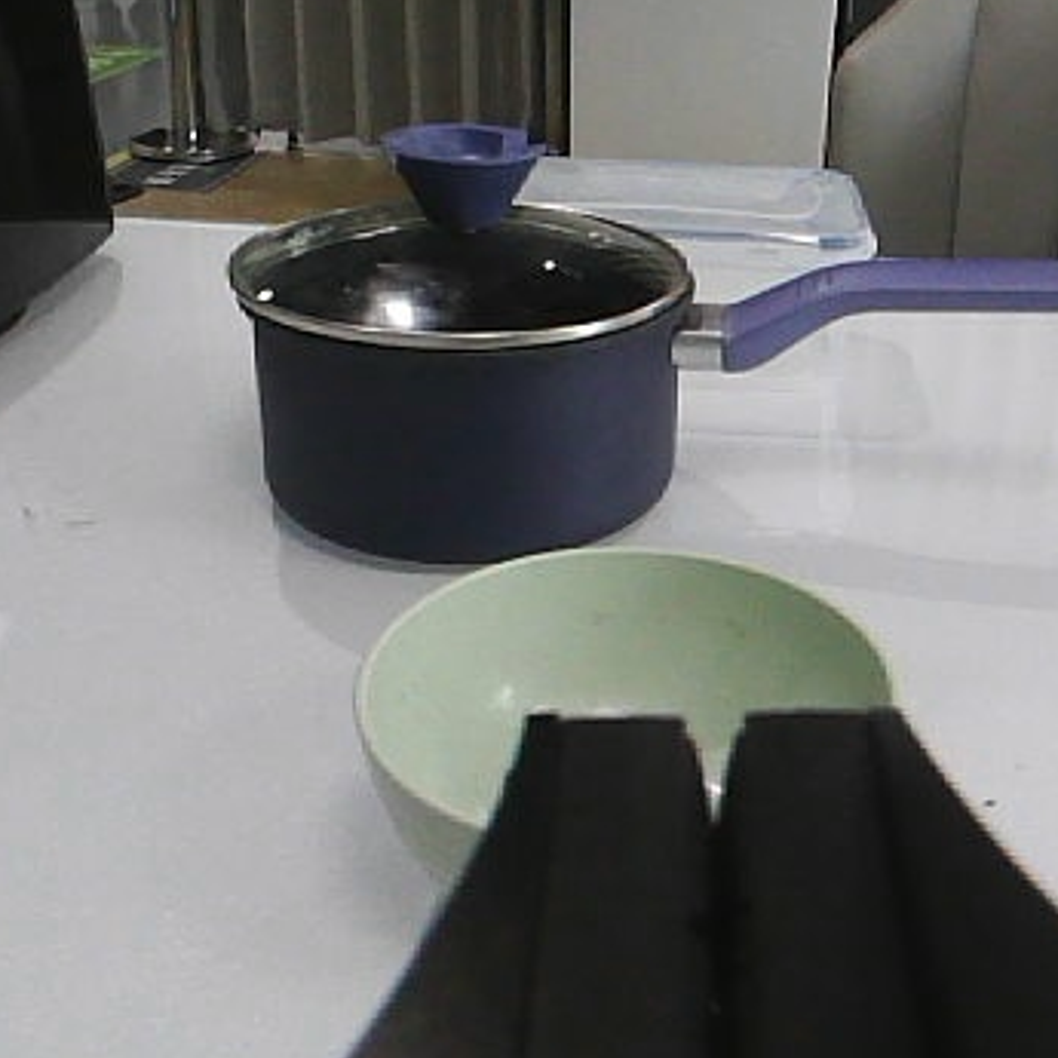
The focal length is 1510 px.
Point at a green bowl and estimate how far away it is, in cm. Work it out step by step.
Pixel: (611, 630)
Edge pixels: (369, 751), (836, 610)
Apparent size = √((836 − 369)² + (751 − 610)²) = 488 px
Physical size ≈ 13.1 cm
Depth = focal length × physical size / apparent size = 1510 × 13.1 / 488 = 40.5 cm
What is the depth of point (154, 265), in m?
0.851
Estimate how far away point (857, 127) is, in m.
1.562
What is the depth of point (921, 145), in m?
1.590
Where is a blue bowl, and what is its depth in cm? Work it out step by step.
Pixel: (461, 170)
Edge pixels: (463, 124), (463, 231)
Apparent size = 231 − 124 = 107 px
Physical size ≈ 4.1 cm
Depth = focal length × physical size / apparent size = 1510 × 4.1 / 107 = 57.9 cm
